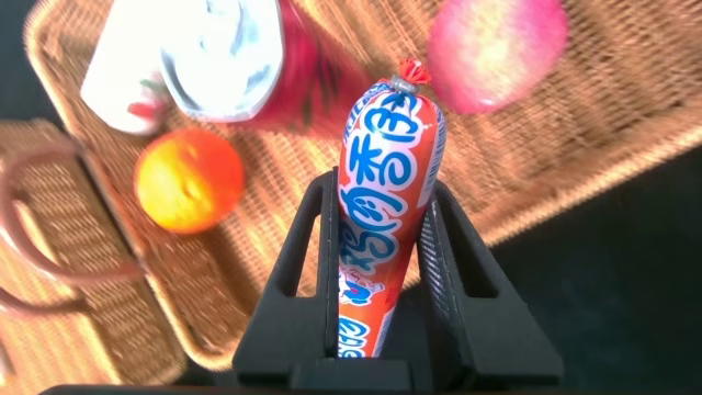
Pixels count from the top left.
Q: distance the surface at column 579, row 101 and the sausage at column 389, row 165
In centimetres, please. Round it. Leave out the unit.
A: 19
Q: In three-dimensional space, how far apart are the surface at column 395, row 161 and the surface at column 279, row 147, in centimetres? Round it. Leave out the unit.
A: 21
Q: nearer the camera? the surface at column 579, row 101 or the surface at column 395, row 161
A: surface at column 395, row 161
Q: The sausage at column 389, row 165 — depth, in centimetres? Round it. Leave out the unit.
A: 9
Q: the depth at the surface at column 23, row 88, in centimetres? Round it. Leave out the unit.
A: 38
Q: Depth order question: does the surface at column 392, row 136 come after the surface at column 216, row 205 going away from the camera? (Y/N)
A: N.
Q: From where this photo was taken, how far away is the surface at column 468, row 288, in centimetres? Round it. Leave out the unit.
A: 9
